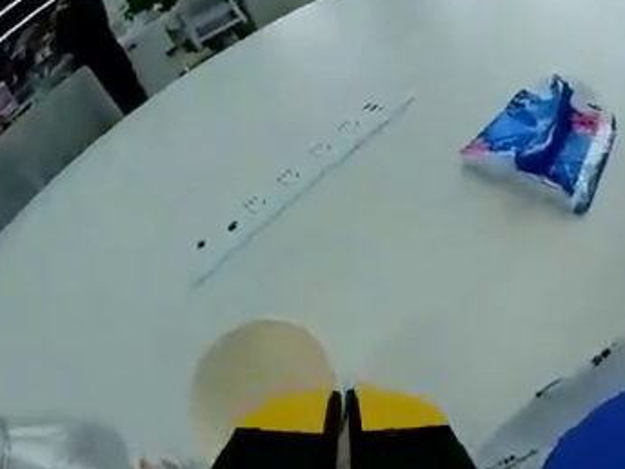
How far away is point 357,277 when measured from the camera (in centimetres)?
25.7

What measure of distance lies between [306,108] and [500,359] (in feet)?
1.197

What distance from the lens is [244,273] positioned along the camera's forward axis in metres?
0.297

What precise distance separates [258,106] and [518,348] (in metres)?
0.442

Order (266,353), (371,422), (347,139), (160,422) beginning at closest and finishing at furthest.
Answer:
(371,422)
(266,353)
(160,422)
(347,139)

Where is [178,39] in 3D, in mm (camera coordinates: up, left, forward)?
(1578, 1127, 2729)

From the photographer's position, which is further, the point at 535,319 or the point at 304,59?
the point at 304,59

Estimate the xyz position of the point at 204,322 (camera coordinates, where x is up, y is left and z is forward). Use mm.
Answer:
(-66, 82, 278)

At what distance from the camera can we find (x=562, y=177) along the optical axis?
235 mm

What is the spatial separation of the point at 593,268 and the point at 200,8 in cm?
328.0

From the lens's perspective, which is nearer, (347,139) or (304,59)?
(347,139)

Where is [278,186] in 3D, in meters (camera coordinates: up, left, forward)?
(0.045, 0.032, 0.359)

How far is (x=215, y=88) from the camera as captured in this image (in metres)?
0.636

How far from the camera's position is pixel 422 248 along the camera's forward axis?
0.254 meters

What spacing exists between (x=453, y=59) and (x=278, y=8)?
10.177 feet

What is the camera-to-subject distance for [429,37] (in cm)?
49.2

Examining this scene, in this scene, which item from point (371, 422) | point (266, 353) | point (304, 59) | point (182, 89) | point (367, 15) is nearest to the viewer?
point (371, 422)

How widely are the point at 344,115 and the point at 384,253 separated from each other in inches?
8.07

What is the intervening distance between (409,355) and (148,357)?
19.9 cm

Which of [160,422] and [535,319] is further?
[160,422]

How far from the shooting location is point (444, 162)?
30.1 centimetres

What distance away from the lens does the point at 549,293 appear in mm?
195

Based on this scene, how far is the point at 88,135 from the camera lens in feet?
2.599
